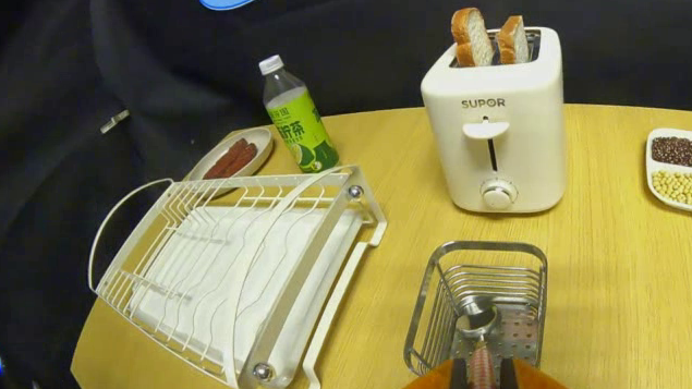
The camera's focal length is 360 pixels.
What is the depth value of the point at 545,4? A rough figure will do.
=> roughly 43 cm
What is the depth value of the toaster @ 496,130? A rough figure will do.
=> roughly 25 cm
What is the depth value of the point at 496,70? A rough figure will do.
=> roughly 26 cm
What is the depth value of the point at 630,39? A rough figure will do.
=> roughly 40 cm
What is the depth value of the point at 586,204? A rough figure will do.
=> roughly 29 cm
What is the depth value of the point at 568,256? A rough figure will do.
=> roughly 26 cm
